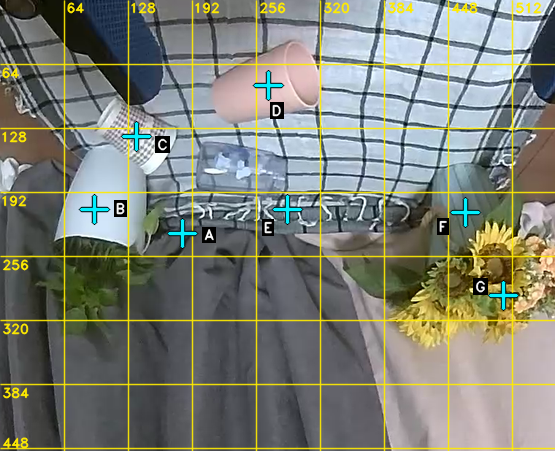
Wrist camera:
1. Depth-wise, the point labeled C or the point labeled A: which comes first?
the point labeled C
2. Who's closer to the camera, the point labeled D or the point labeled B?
the point labeled D
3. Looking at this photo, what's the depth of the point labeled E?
773 millimetres
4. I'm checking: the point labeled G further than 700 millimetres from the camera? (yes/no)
no
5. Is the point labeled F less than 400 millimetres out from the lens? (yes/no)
no
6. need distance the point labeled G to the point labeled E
394 millimetres
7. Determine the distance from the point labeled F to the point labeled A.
476 millimetres
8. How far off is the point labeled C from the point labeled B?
125 millimetres
